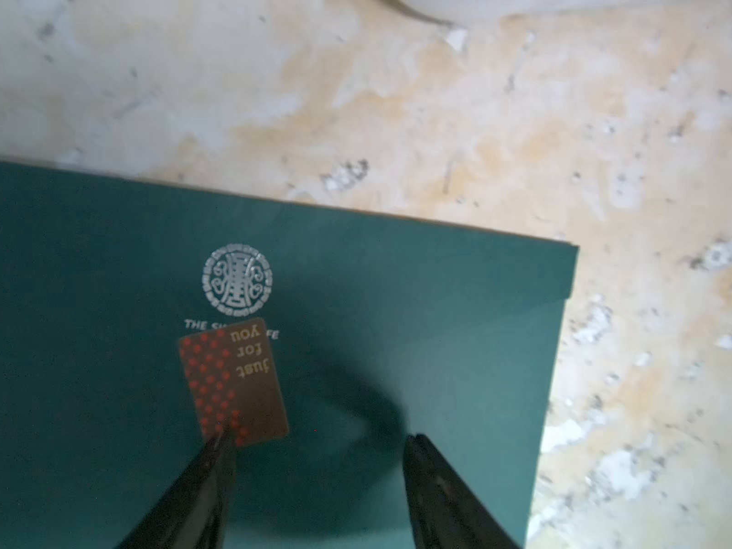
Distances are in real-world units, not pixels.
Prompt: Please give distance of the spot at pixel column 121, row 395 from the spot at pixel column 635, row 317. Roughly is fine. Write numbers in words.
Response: Seven inches.

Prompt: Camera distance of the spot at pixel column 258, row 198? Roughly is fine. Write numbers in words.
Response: Three inches.

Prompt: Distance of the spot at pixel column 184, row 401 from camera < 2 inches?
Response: No.

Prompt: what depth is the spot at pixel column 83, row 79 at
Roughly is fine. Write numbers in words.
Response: Three inches.

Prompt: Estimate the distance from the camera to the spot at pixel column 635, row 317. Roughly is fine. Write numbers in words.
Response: Five inches.

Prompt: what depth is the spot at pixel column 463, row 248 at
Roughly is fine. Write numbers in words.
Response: Four inches.

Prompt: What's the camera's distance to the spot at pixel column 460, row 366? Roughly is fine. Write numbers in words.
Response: Four inches.

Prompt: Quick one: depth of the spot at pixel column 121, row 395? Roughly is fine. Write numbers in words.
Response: Three inches.

